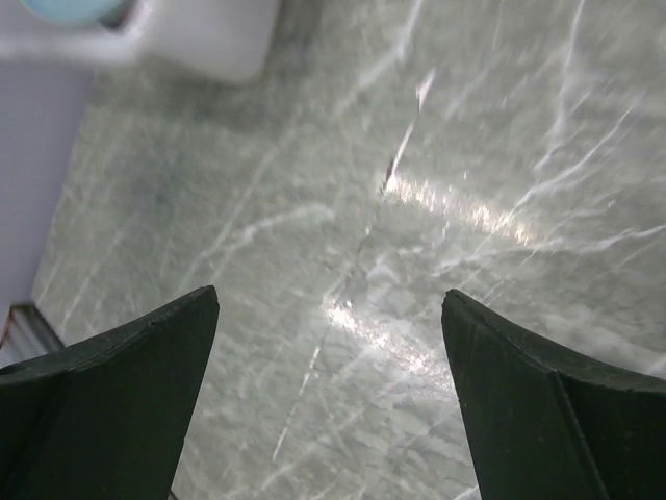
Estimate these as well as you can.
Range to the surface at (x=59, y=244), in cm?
The camera is 57.6 cm from the surface at (x=59, y=244).
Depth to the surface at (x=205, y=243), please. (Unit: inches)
Close to 15.7 in.
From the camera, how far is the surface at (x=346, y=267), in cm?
That's 30.7 cm.
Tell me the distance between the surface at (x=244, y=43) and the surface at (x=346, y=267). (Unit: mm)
Looks like 207 mm.
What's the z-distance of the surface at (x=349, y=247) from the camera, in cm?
Somewhere near 30.7 cm.
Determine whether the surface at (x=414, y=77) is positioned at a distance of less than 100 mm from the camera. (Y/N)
N
